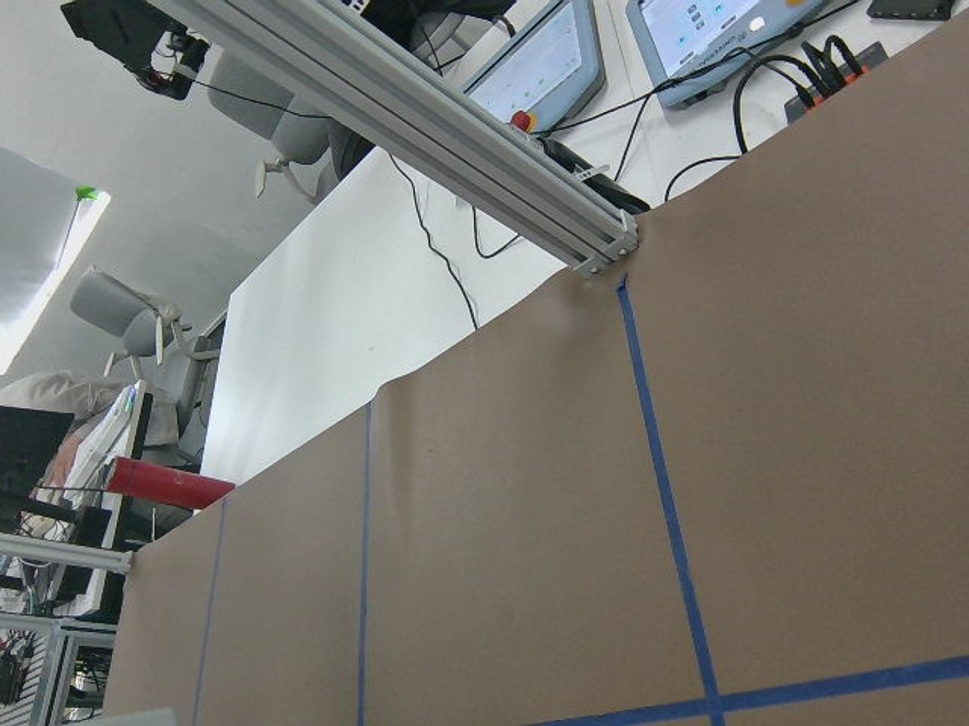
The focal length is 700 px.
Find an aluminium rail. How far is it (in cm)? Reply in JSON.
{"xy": [424, 130], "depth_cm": 50.4}
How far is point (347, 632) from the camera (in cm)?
77.2
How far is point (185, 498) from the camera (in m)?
1.297
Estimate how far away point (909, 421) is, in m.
0.422
